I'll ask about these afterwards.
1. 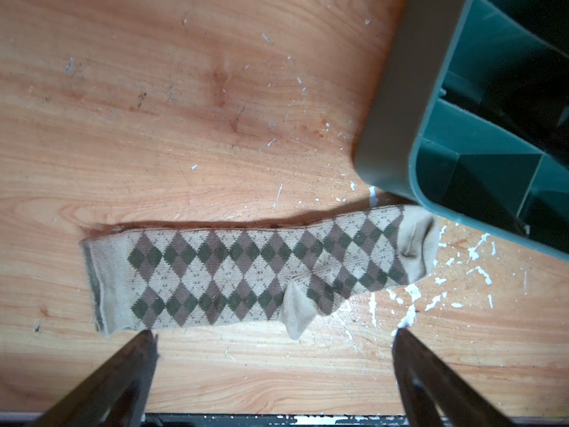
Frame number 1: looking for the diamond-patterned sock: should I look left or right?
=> Left.
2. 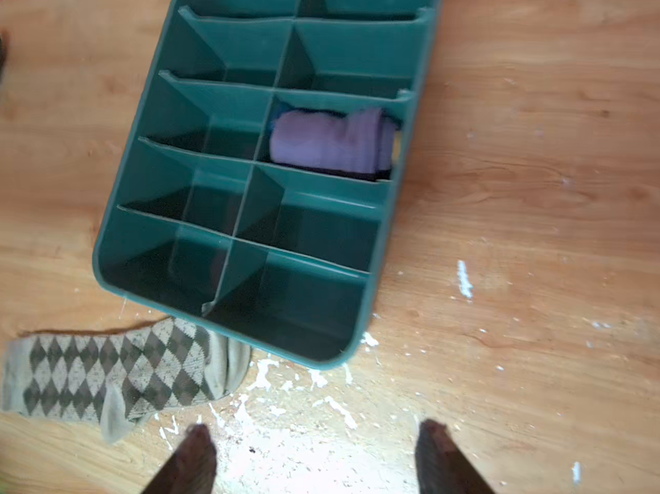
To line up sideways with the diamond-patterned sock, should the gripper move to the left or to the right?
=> Left.
